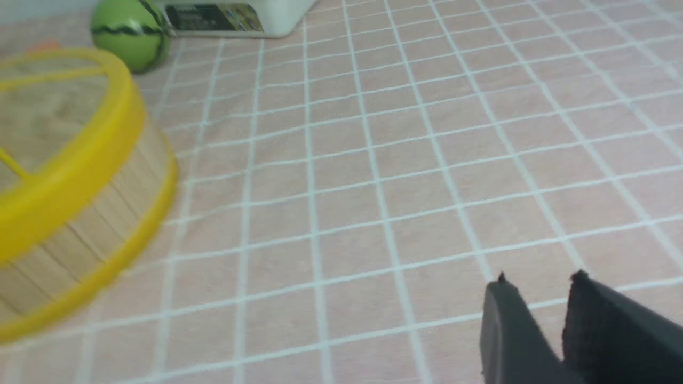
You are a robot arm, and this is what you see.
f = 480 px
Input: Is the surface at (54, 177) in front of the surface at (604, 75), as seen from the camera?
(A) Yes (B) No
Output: A
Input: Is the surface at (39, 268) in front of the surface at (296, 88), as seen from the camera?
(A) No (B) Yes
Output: B
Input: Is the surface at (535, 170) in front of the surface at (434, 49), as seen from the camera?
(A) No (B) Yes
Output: B
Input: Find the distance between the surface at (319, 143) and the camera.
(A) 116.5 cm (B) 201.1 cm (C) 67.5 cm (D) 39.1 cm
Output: D
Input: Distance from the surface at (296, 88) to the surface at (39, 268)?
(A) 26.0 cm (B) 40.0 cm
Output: A
